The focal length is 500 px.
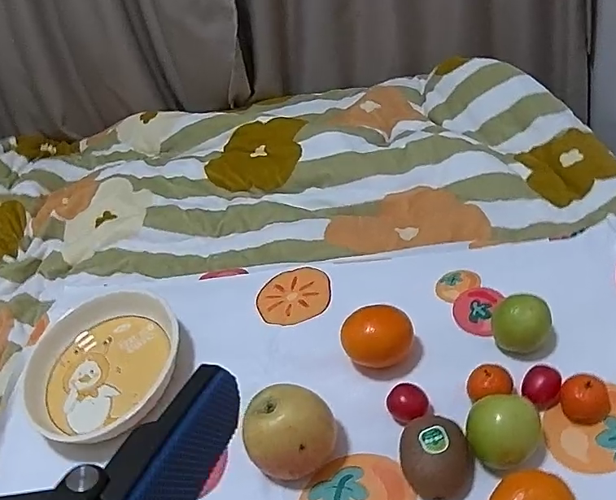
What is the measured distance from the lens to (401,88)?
130.5 centimetres

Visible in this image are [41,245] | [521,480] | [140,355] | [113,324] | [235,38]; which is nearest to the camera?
[521,480]

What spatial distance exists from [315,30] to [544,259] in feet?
3.634

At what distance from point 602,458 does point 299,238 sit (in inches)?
25.95

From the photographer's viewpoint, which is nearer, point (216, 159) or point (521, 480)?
point (521, 480)

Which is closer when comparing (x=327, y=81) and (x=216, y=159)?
(x=216, y=159)

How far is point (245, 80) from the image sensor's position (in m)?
1.352

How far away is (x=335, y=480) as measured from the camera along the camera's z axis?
351mm

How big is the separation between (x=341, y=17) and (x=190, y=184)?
66.6cm

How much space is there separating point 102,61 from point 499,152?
121.2 cm

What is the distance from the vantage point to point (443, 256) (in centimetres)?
52.2

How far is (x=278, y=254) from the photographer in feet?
2.877

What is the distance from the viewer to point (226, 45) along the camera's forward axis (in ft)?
4.120

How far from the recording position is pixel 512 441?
11.77 inches

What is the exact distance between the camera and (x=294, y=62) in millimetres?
1426

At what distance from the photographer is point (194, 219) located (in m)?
1.026

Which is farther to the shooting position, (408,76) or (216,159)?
(408,76)

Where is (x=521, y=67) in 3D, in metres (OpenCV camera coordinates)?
(0.640, -0.572, 1.374)

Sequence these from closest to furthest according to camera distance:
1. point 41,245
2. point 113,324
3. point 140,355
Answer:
point 140,355 → point 113,324 → point 41,245

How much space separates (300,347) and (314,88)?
45.13 inches

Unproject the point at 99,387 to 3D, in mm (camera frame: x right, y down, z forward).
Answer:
(-221, 138, 471)

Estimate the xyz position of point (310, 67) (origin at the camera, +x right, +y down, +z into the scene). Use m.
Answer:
(-0.010, -0.533, 1.416)

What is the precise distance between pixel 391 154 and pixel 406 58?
57.6cm
